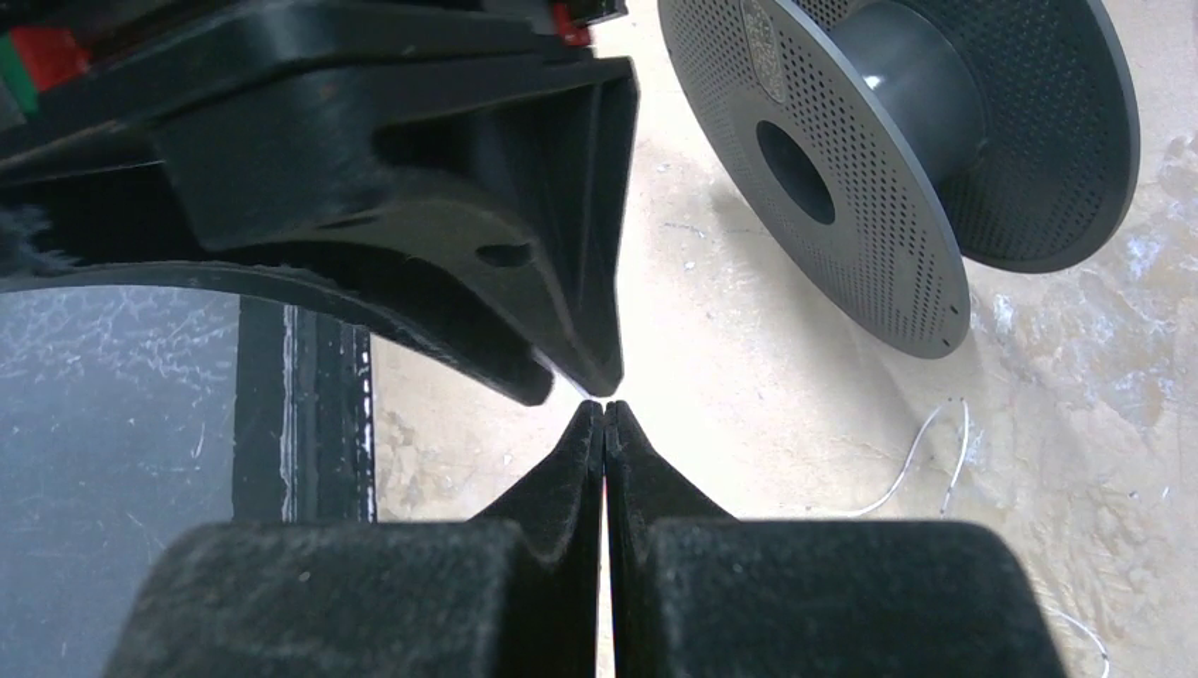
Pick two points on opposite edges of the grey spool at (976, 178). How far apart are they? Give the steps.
True span ~ 18.4 cm
Edge pixels: (733, 178), (1135, 178)
Apparent span = 1135 - 733 = 402 px
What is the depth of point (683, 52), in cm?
29.0
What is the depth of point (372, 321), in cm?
12.6
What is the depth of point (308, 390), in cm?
43.4
